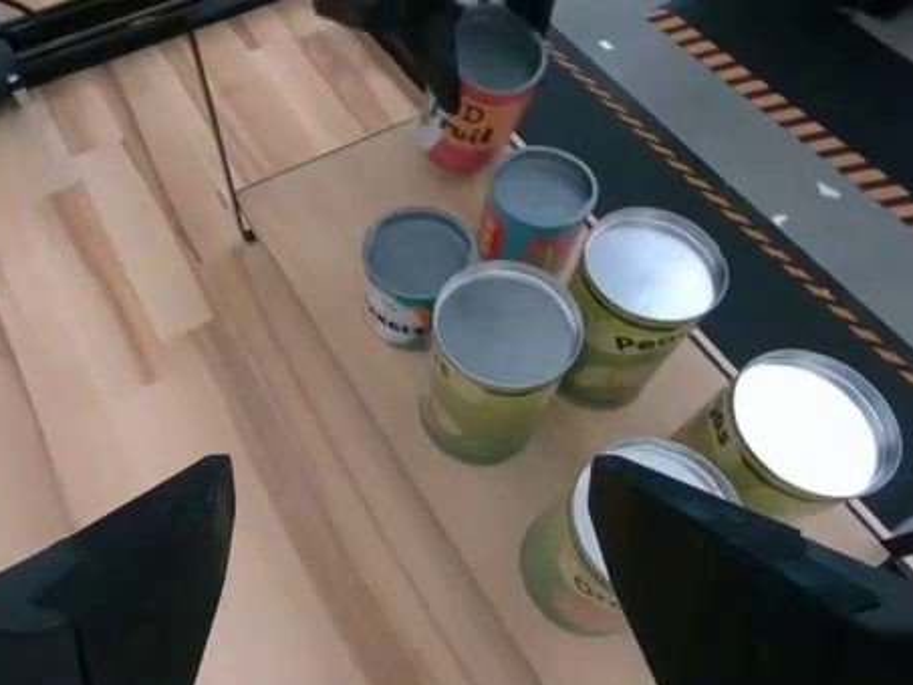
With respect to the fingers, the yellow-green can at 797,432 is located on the right.
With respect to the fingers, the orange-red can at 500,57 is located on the right.
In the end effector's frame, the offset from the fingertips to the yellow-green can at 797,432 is 6.9 inches right, 2.6 inches down and 6.1 inches forward.
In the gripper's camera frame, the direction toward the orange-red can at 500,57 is up.
